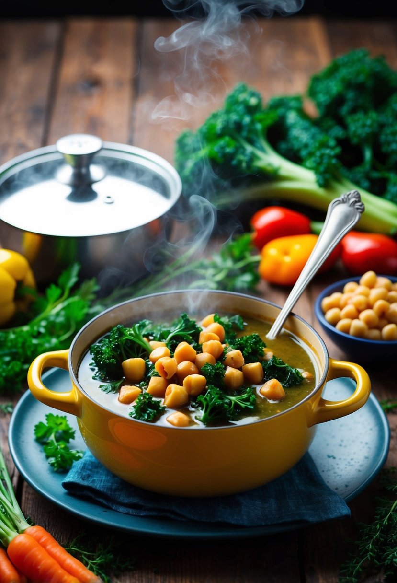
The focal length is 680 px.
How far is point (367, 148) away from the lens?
10.6 ft

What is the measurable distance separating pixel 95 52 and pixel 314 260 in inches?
124

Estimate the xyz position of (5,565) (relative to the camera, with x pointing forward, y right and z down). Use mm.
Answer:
(1555, -439, 624)

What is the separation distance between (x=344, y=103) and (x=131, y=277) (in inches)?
61.0

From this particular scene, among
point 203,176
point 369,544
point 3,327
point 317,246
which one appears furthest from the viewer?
point 203,176

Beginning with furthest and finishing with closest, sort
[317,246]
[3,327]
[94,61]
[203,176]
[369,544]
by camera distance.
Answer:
[94,61] > [203,176] > [3,327] > [317,246] > [369,544]

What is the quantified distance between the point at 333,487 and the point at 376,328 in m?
0.80

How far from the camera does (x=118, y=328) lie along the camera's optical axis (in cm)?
186

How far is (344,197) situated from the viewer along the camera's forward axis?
7.44 feet

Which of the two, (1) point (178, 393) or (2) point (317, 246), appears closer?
(1) point (178, 393)

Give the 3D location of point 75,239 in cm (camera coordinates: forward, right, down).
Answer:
(260, -47, -20)

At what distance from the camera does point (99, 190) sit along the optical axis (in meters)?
2.88

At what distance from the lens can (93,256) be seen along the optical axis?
2.65 m

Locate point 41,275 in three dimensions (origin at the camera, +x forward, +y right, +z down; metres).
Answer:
(2.73, -0.63, -0.06)

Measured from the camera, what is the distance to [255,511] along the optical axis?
1649mm

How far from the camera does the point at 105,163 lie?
3066 mm

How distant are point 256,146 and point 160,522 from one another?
212cm

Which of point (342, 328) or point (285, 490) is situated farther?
point (342, 328)

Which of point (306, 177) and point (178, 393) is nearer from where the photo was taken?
point (178, 393)

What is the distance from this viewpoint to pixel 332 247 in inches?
83.6

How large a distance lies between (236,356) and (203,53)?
2.30 metres

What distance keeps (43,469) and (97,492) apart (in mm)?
196

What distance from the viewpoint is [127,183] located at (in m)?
2.97
